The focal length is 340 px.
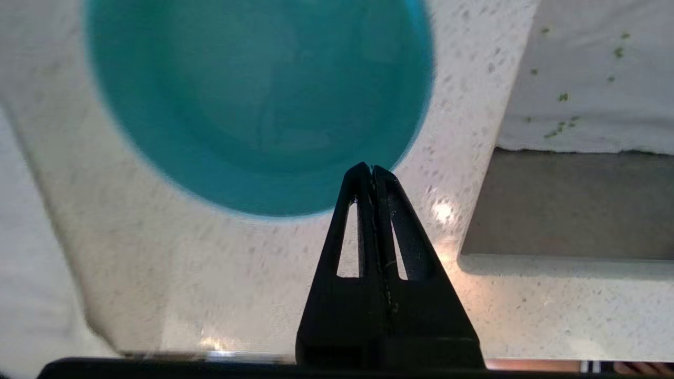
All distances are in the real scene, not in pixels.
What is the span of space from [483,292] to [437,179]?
109 millimetres

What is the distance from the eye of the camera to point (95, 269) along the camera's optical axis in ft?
0.721

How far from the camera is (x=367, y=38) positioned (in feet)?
0.532

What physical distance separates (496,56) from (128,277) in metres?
0.263

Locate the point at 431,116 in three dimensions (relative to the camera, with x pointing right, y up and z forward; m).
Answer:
(0.052, 0.042, 0.189)

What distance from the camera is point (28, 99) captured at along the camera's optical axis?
16.8 cm

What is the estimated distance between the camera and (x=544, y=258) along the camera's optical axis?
25.5 centimetres

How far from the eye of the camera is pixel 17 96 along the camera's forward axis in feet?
0.547

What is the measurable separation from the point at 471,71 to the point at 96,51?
182 mm

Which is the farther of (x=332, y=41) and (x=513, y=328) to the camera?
(x=513, y=328)

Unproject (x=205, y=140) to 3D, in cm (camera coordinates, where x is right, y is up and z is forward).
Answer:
(-7.0, 2.6, 17.7)

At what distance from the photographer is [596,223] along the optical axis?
28.4 centimetres

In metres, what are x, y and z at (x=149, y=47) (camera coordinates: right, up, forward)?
(-0.088, 0.067, 0.157)

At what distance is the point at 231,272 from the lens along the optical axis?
0.756 feet

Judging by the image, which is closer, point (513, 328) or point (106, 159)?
point (106, 159)

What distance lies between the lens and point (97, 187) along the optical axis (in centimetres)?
19.3

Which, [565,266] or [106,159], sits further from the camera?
[565,266]

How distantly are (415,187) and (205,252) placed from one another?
14.1 centimetres

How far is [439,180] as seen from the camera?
0.208 metres

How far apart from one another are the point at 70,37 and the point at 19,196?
0.318ft

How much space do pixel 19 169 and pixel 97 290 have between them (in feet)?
0.304
